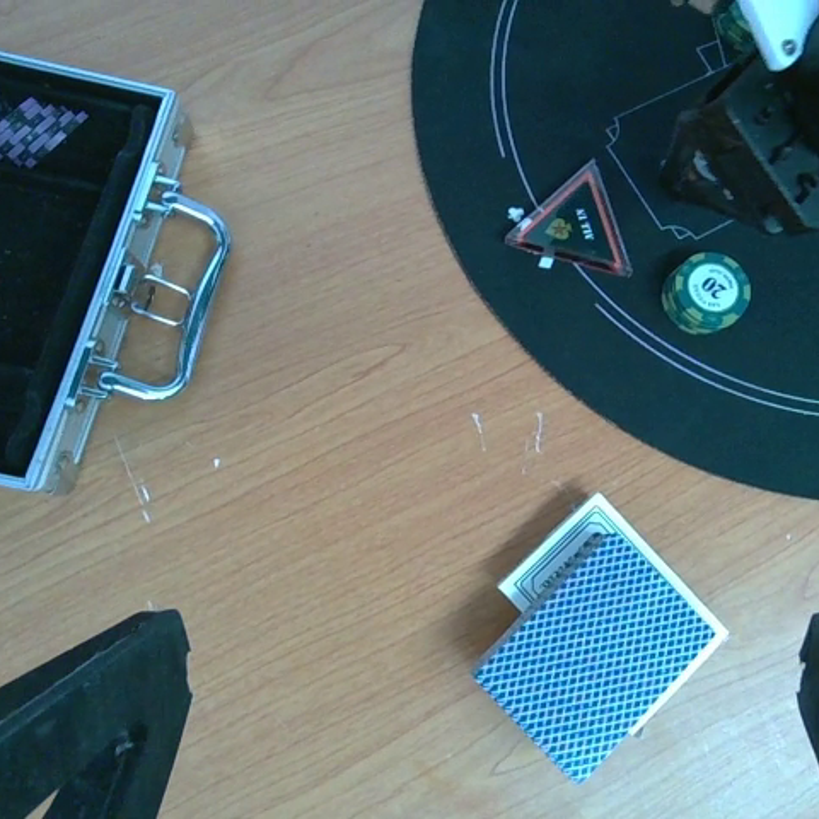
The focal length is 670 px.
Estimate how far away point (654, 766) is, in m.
0.309
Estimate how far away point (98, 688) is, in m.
0.075
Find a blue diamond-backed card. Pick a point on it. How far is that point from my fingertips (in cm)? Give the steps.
Where the fingertips would meet: pixel (495, 653), depth ≈ 9.5 cm
Blue diamond-backed card: pixel (596, 656), depth ≈ 28.5 cm
Ahead = object depth - fingertip depth = 28.5 - 9.5 = 19.0 cm
Right of the fingertips ≈ 4.5 cm
Down from the fingertips ≈ 7.0 cm
Straight-line distance = √(ahead² + right² + down²) = √(19.0² + 4.5² + 7.0²) = 20.7 cm
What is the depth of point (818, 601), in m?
0.332
